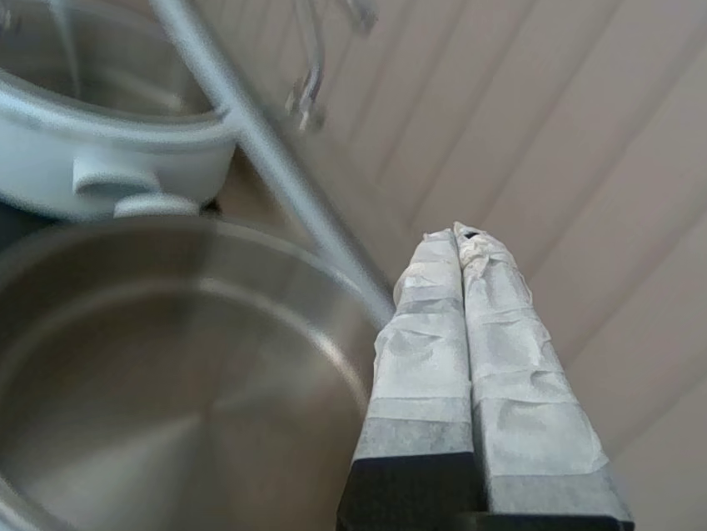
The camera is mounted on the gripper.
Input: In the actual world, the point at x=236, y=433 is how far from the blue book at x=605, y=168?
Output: Not in frame
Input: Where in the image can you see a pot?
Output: x=131, y=370
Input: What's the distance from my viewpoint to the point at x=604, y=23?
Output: About 0.394 m
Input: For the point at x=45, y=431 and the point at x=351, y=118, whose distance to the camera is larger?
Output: The point at x=351, y=118
